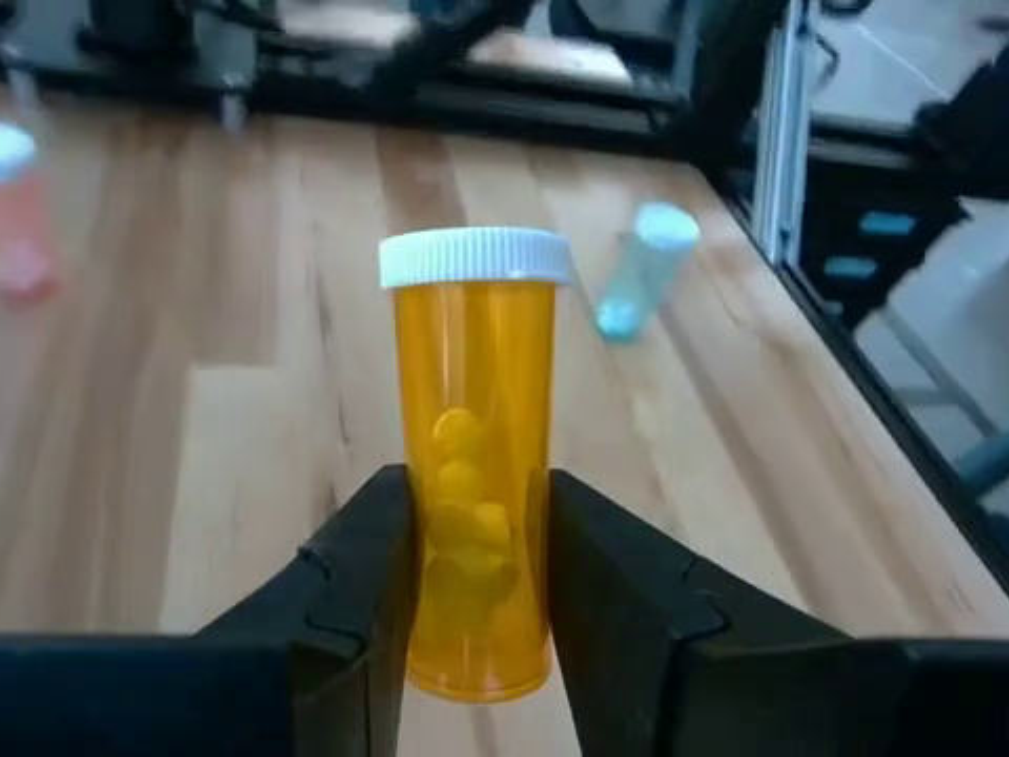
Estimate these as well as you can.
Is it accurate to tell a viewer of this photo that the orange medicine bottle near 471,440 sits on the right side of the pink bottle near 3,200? yes
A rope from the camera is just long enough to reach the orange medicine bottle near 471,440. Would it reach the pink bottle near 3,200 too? no
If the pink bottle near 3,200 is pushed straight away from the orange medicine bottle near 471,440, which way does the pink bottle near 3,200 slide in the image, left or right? left
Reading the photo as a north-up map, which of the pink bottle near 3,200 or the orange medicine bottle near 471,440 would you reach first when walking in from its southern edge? the orange medicine bottle
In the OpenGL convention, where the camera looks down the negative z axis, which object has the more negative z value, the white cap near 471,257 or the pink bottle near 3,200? the pink bottle
